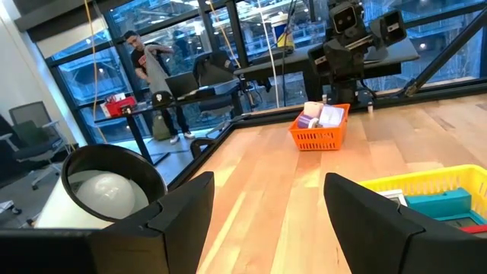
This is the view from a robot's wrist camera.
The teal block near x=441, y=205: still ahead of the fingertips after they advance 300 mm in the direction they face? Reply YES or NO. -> NO
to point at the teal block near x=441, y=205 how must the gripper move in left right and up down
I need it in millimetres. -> 210 mm to the right, 108 mm down
